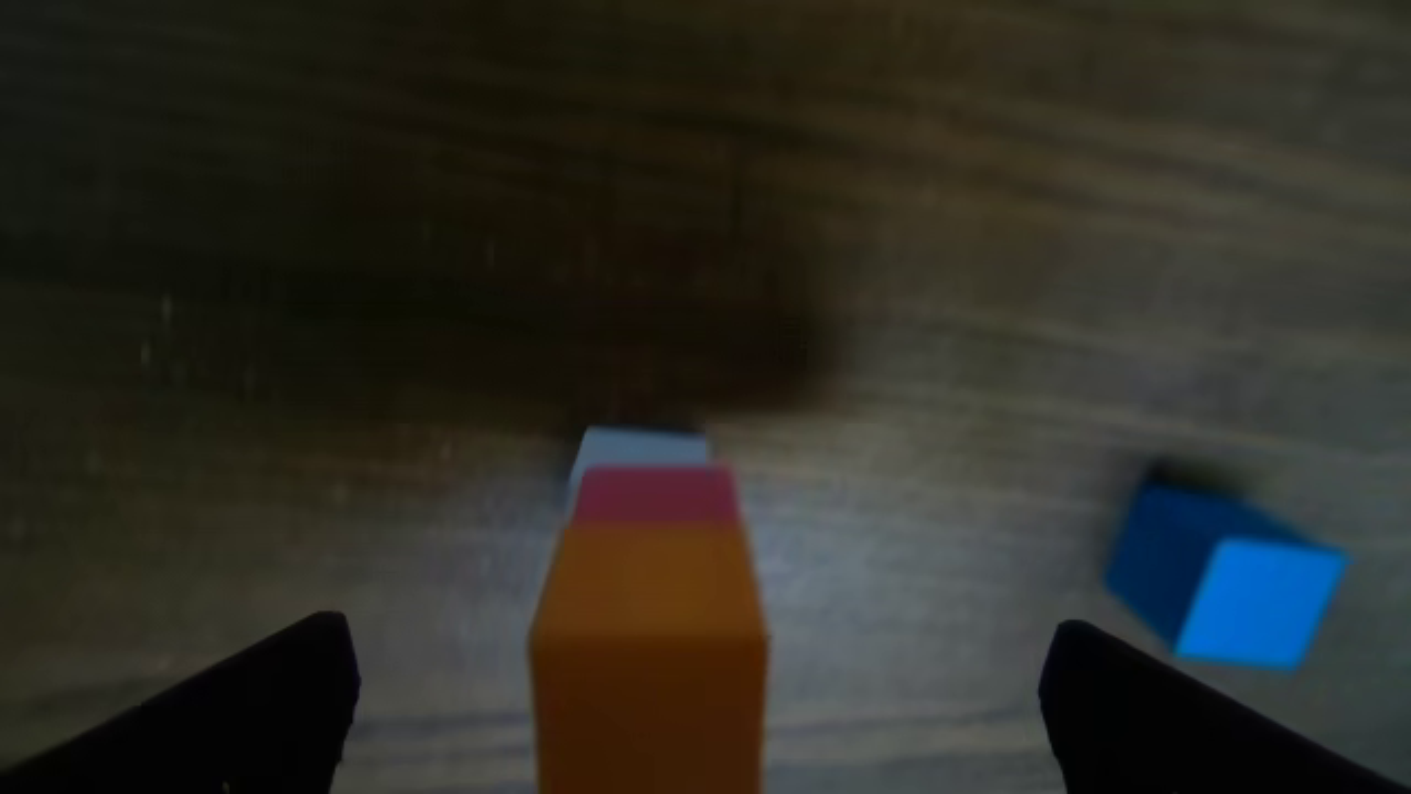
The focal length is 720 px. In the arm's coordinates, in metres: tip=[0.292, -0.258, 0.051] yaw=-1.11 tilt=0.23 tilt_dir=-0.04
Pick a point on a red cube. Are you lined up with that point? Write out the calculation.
Red cube: at (655, 497)
Spot straight below the gripper: (691, 663)
Gap right in the image ≈ -0.004 m
Gap up in the image ≈ 0.017 m
Image right, in the arm's axes = (cos(yaw), sin(yaw)) = (cos(-1.11), sin(-1.11)) = (0.445, -0.896)
Image up, in the arm's axes = (-sin(yaw), cos(yaw)) = (0.896, 0.445)
Move = gap right × image right + gap up × image up = -0.004 × (0.445, -0.896) + 0.017 × (0.896, 0.445) = (0.013, 0.011) m
New position = tip + move = (0.292, -0.258) + (0.013, 0.011) = (0.305, -0.247) m
Length of the move = √(0.013² + 0.011²) = 0.017 m
Lined up (within 0.02 m)? 0.017 < 0.02, so yes
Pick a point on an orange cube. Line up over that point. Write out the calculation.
Orange cube: at (649, 660)
Spot straight below the gripper: (691, 663)
Gap right in the image ≈ -0.005 m
Gap up in the image ≈ 0.012 m
Image right, in the arm's axes = (cos(yaw), sin(yaw)) = (cos(-1.11), sin(-1.11)) = (0.445, -0.896)
Image up, in the arm's axes = (-sin(yaw), cos(yaw)) = (0.896, 0.445)
Move = gap right × image right + gap up × image up = -0.005 × (0.445, -0.896) + 0.012 × (0.896, 0.445) = (0.009, 0.010) m
New position = tip + move = (0.292, -0.258) + (0.009, 0.010) = (0.301, -0.248) m
Length of the move = √(0.009² + 0.010²) = 0.013 m
Lined up before the move (within 0.02 m)? 0.013 < 0.02, so yes
